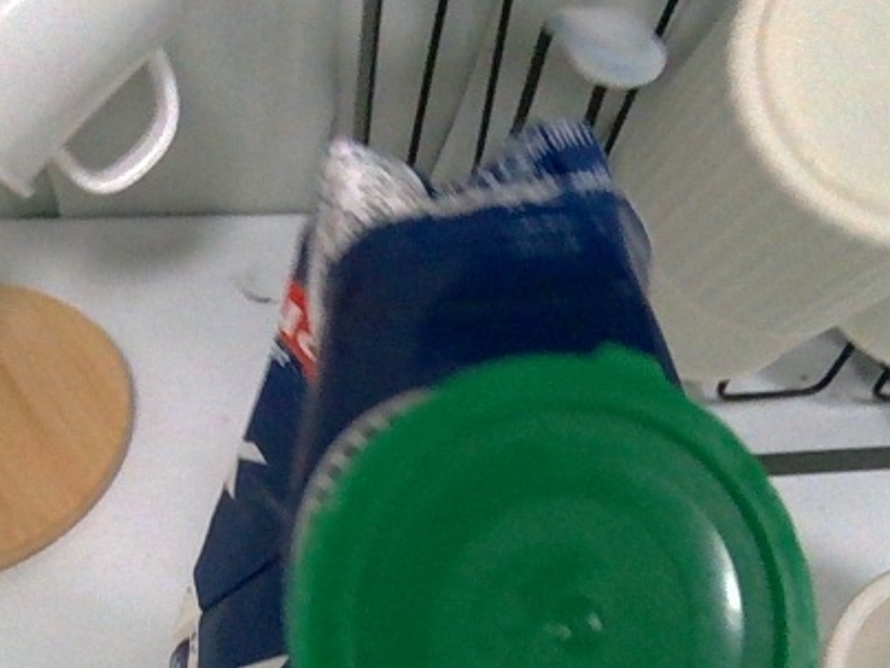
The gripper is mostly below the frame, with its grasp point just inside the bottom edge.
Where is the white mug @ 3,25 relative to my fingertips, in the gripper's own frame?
left 8.4 centimeters / up 5.8 centimeters / forward 13.5 centimeters
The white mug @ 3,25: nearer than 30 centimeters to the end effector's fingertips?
yep
